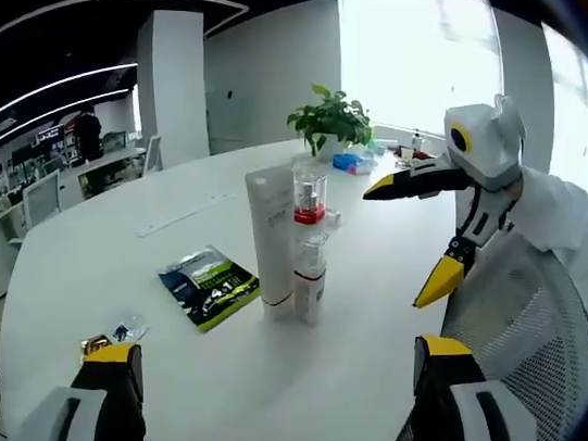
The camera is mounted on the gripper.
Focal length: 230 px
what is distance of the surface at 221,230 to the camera 18.6 inches.
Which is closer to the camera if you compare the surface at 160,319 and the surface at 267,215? The surface at 267,215.
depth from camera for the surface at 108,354 2.5 inches.
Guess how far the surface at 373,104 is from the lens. 86.5 inches.
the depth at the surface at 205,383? 7.3 inches.
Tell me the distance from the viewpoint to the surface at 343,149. 38.8 inches.
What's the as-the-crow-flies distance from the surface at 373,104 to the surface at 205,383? 104.8 inches.
